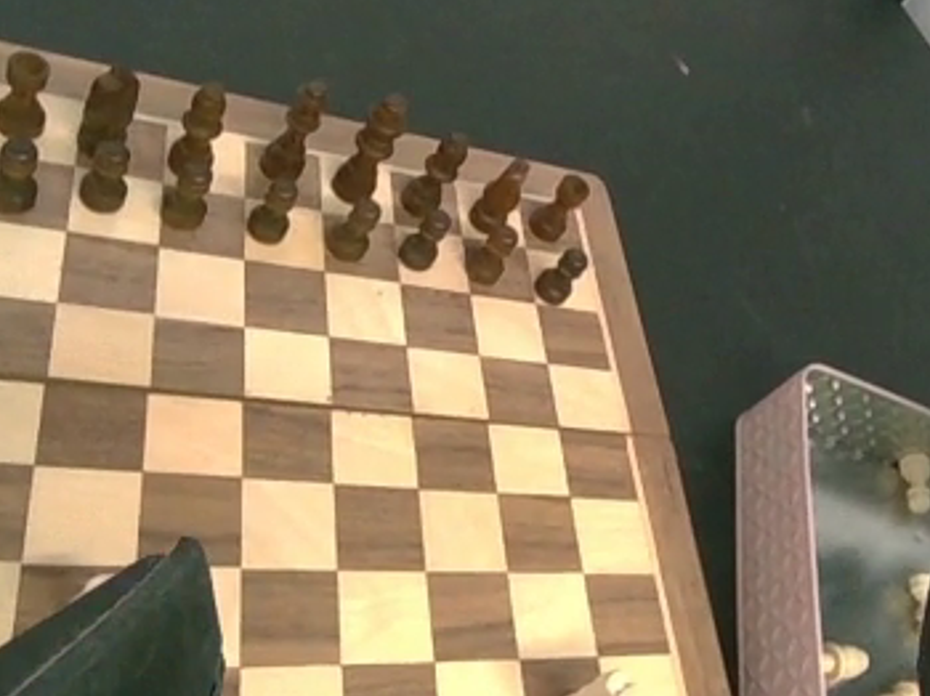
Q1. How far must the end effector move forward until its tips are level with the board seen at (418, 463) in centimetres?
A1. 22.9 cm

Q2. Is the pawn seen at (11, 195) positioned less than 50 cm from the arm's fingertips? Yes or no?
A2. yes

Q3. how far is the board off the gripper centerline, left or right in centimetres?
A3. 5.7 cm to the left

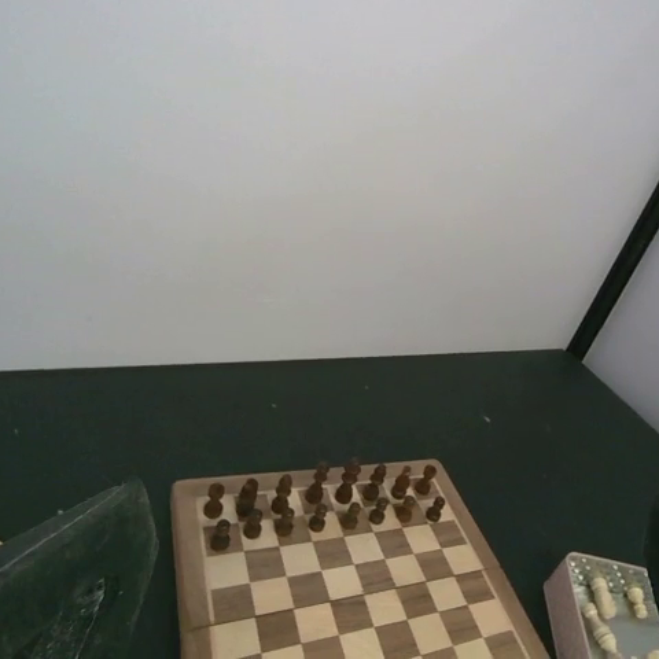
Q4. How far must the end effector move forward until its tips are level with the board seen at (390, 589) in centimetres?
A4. 25.3 cm

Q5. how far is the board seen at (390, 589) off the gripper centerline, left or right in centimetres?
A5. 1.0 cm to the left

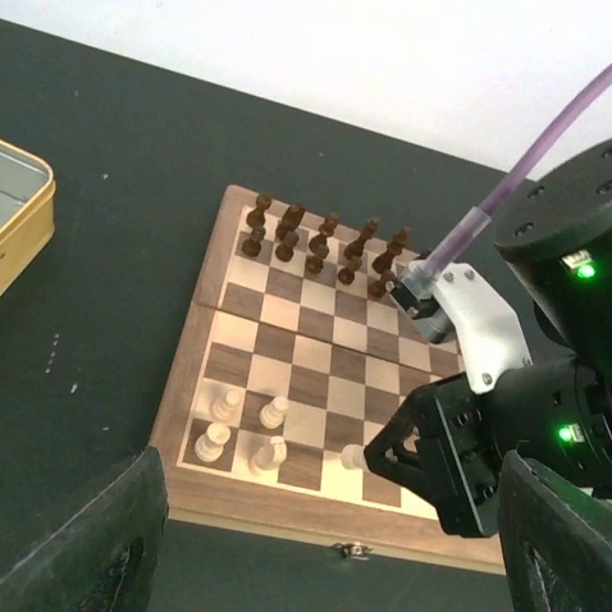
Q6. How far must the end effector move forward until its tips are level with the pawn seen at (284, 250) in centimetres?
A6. 33.5 cm

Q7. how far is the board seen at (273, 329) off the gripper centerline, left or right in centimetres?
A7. 4.9 cm to the left

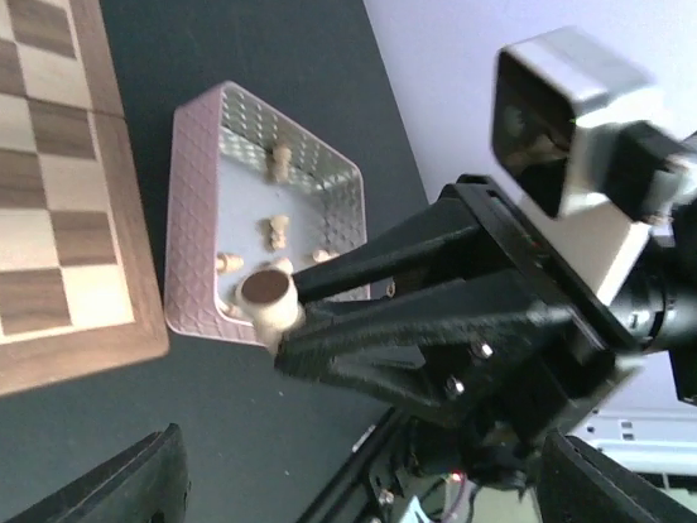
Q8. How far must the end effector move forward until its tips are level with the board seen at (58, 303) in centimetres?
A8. 14.2 cm

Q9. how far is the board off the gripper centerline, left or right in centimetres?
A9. 15.3 cm to the left

